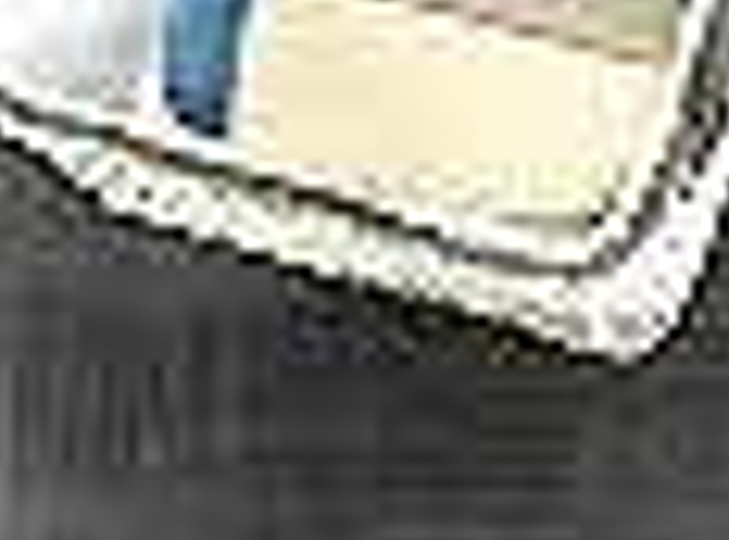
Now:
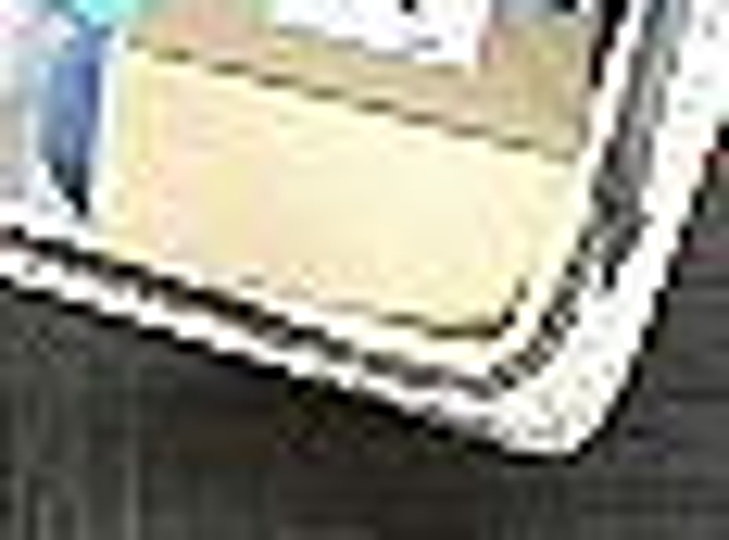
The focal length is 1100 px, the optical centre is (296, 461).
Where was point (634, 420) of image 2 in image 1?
[700, 327]
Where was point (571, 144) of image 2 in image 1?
[661, 58]
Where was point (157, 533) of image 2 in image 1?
[252, 439]
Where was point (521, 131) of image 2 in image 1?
[623, 43]
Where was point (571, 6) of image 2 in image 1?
out of view
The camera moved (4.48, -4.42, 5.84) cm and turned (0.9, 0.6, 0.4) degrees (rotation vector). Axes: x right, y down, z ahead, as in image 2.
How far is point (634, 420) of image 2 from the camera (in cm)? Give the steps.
In image 1: (700, 327)
Lens distortion: small
With the camera's turn undone = (700, 327) rotated by (-0.9, -0.6, -0.4) degrees = (685, 342)
Disparity in y = 342 - 420 = -78 px
Pixels from centre = 342 - 461 = -119 px
Depth = (focal length · move down - pixels from centre · move ahead) / disparity = (1100 · (-4.42) - (-119) · 5.84) / (-78) = (-4862 - (-694.96)) / (-78) = -4167.04 / (-78) = 53.4 cm
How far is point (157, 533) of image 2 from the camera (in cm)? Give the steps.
In image 1: (252, 439)
Lens distortion: small
With the camera's turn undone = (252, 439) rotated by (-0.9, -0.6, -0.4) degrees = (240, 457)
Disparity in x = 240 - 157 = 83 px
Pixels from centre = 240 - 296 = -56 px
Depth = (focal length · move right - pixels from centre · move ahead) / disparity = (1100 · 4.48 - (-56) · 5.84) / 83 = (4928 - (-327.04)) / 83 = 5255.04 / 83 = 63.3 cm
